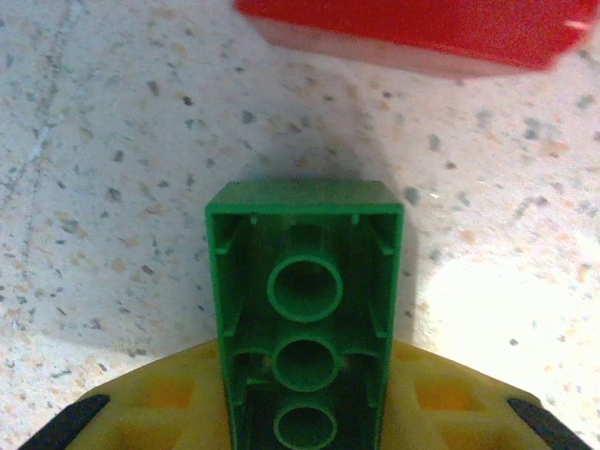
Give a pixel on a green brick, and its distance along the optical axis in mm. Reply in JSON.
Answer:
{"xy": [305, 281], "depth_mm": 78}

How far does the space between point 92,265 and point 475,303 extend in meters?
0.094

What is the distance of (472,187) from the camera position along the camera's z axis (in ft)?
0.257

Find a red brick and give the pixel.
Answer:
(422, 33)

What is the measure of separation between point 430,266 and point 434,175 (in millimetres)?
22

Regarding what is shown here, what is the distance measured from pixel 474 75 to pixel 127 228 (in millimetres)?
82

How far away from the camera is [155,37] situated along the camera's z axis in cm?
7.1

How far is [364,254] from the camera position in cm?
8.0

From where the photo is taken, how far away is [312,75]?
7.2cm

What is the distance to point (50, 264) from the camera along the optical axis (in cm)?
8.9

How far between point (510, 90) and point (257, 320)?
0.070 m

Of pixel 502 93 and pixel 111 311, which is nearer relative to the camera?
pixel 502 93

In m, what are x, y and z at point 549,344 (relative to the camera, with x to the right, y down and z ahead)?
(0.063, 0.030, 0.091)

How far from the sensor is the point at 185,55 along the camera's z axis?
0.237ft

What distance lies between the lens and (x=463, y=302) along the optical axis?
0.289 ft

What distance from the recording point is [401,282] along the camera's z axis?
0.087 m

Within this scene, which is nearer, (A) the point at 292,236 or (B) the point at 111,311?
(A) the point at 292,236

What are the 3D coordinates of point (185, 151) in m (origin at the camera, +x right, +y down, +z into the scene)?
(-0.025, -0.016, 0.079)
